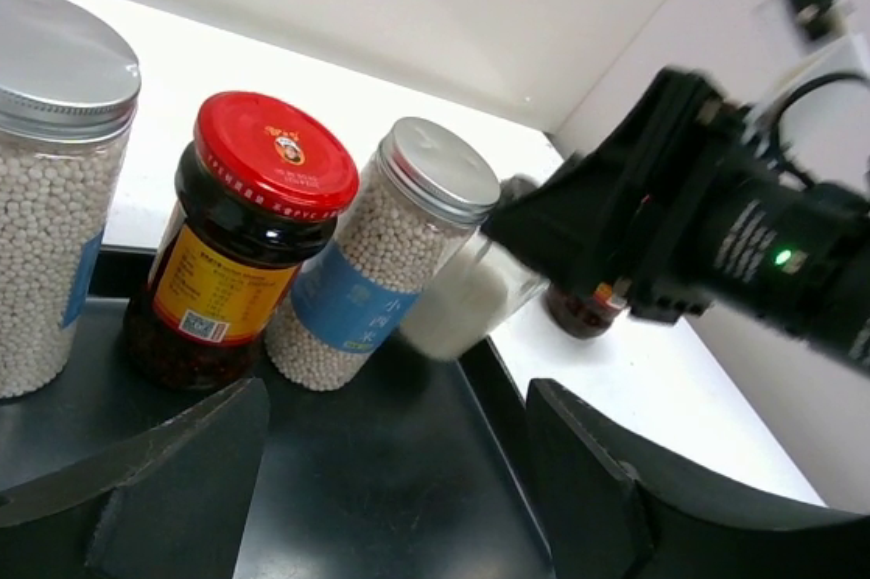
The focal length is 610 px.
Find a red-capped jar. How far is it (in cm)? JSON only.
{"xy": [266, 179], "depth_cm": 21.4}
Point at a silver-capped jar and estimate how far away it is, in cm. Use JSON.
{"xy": [31, 78], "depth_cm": 16.3}
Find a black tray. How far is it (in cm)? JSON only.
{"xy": [396, 568], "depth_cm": 30.0}
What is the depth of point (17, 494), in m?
0.08
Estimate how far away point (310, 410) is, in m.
0.33
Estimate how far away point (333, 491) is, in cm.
30.9
